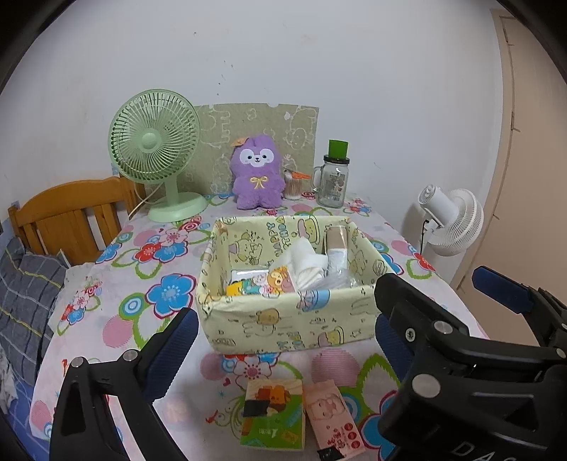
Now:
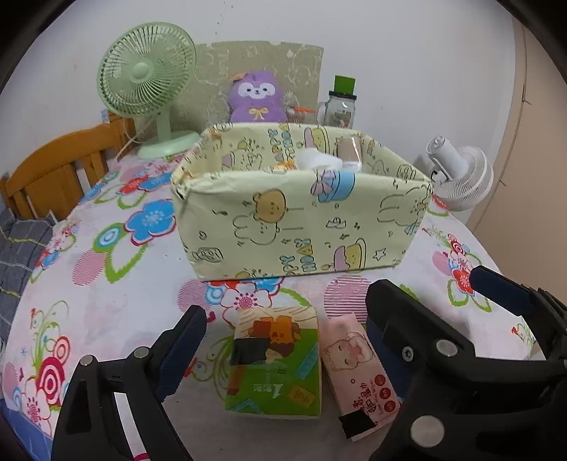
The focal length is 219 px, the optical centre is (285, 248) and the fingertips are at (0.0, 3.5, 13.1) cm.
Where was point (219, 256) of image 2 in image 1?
[233, 343]
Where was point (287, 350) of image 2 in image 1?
[281, 408]
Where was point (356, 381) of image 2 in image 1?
[330, 427]
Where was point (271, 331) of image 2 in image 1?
[270, 395]
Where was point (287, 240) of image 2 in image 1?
[282, 333]
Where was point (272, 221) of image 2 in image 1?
[270, 324]
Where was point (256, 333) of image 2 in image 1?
[260, 397]
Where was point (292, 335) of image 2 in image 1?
[284, 398]
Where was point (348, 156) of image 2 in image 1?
[336, 243]
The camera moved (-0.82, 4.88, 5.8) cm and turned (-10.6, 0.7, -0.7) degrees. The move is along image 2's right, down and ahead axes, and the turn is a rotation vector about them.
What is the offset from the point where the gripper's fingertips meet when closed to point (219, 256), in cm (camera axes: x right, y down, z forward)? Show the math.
Match in image 1: (233, 343)
Lens distortion: too large to triangulate
Depth: about 14.9 cm
Right of the camera = (x - centre x) * depth / focal length = (219 - 285) * 14.9 / 219 = -4.5 cm
Down from the camera = (y - centre y) * depth / focal length = (256 - 248) * 14.9 / 219 = 0.5 cm
From the fingertips = (right, down, depth) - fingertips = (-4.5, 0.5, 14.9) - (0.0, 3.5, 13.1) = (-4.5, -3.0, 1.8) cm
Would the fingertips close on that exact spot? no
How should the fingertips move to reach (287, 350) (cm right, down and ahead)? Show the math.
Match in image 1: (281, 408)
Lens distortion: too large to triangulate
Depth: about 11.6 cm
Right of the camera: about 0.1 cm
Down from the camera: about 5.9 cm
From the fingertips = (right, down, depth) - fingertips = (0.1, 5.9, 11.6) - (0.0, 3.5, 13.1) = (0.1, 2.4, -1.5) cm
Would the fingertips close on that exact spot? no
